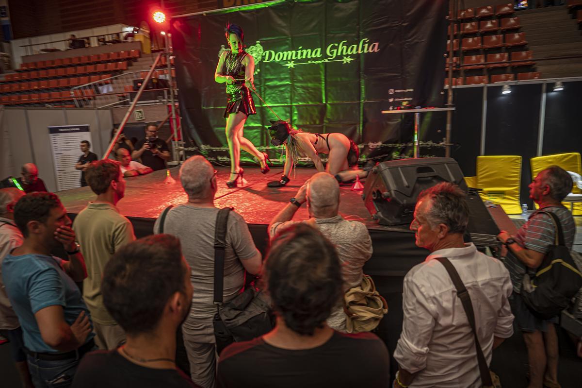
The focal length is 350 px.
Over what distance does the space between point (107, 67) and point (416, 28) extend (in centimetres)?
1223

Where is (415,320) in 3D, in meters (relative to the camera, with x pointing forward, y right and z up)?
(1.43, 0.51, -0.52)

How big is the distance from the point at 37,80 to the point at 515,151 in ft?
56.2

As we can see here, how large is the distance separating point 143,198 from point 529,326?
384cm

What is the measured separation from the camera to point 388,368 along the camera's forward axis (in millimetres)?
968

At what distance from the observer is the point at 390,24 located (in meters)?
5.14

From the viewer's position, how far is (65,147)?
7.71 meters

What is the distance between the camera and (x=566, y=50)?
7902mm

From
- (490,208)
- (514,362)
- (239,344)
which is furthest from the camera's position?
(490,208)

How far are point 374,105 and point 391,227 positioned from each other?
10.8 feet

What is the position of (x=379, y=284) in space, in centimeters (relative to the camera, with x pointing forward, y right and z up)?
(278, 71, -72)

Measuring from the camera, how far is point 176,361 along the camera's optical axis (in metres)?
2.94

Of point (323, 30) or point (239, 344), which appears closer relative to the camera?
point (239, 344)

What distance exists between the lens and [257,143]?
20.8 ft

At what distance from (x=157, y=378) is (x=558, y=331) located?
3499 mm

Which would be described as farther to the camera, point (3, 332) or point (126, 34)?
point (126, 34)

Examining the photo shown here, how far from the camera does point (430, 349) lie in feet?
4.94

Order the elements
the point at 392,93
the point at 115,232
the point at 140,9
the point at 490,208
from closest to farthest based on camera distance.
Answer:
the point at 115,232, the point at 490,208, the point at 392,93, the point at 140,9

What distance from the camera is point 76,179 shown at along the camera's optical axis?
7953 millimetres

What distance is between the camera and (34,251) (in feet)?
5.49

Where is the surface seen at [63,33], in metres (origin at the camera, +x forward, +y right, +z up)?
(16.28, -10.66, 7.53)

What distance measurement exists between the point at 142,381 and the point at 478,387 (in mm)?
1470

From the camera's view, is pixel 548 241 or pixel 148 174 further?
pixel 148 174
